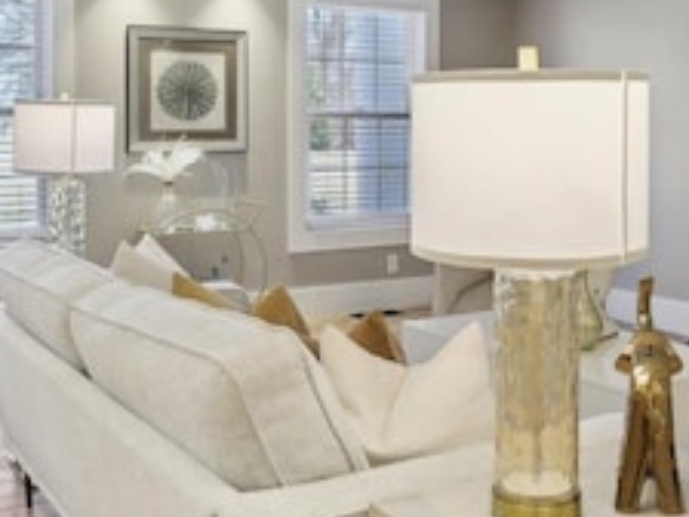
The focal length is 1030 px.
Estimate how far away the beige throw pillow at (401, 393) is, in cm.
196.1
